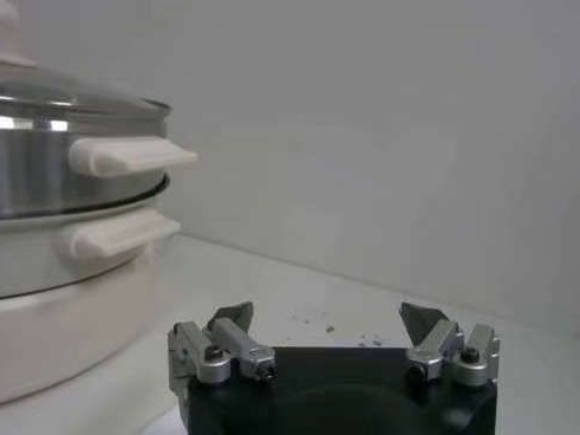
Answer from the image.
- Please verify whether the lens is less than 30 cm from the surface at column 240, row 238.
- No
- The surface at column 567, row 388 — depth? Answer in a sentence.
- I'd say 40.0 cm.
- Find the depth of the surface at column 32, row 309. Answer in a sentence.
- I'd say 27.9 cm.
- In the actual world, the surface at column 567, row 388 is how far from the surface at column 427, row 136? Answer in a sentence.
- I'd say 33.5 cm.
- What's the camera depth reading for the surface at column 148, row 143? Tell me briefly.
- Roughly 29.9 cm.
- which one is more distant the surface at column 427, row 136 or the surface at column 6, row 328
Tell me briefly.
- Looks like the surface at column 427, row 136.
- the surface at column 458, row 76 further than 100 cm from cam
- No
